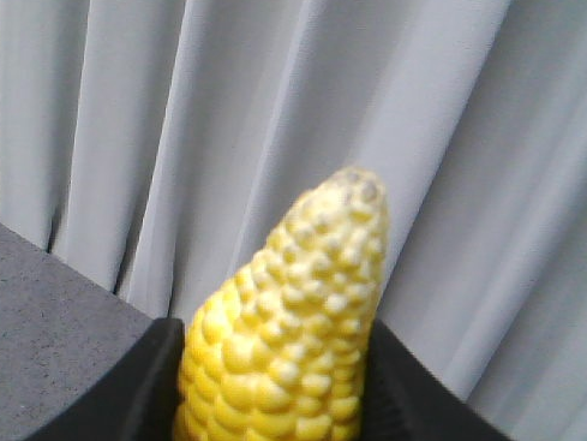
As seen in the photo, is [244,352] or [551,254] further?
[551,254]

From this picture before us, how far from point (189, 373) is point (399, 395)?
36 millimetres

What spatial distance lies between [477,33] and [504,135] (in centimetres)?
9.5

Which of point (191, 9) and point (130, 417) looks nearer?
point (130, 417)

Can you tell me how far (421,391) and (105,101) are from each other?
68.6cm

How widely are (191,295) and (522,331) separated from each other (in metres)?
0.41

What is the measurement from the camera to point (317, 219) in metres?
0.09

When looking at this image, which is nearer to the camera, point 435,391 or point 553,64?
point 435,391

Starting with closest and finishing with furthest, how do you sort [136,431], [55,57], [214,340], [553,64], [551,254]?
[136,431] → [214,340] → [553,64] → [551,254] → [55,57]

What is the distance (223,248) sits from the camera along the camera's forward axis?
727mm

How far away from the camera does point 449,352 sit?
0.63 meters

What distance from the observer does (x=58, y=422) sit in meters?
0.08

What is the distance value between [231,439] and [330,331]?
24 mm

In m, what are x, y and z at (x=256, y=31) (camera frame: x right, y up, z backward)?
(-0.039, 0.197, -0.615)

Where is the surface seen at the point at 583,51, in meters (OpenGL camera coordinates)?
(0.228, 0.134, -0.478)

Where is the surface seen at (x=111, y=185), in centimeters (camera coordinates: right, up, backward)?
(-23.6, 4.5, -75.8)

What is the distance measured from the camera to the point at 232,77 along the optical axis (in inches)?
25.20

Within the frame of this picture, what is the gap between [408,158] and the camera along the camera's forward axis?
557 mm

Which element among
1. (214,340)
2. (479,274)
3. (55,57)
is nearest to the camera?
(214,340)

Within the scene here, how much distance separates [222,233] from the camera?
0.72 meters

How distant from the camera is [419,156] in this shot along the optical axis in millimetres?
550

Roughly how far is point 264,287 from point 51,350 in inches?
27.41

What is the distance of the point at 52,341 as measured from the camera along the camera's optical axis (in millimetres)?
725
